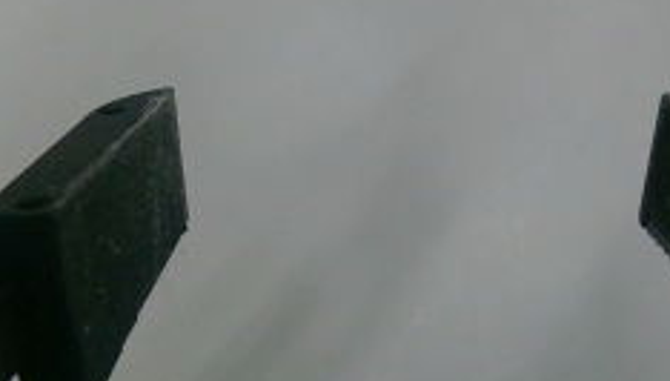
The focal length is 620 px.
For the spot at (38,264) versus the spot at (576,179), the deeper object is the spot at (576,179).
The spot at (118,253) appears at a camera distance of 9 centimetres.
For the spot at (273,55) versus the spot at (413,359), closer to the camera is the spot at (413,359).
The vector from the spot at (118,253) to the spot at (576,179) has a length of 13 centimetres.
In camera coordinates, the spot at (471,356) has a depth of 16 centimetres.
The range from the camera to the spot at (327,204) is 17 centimetres.
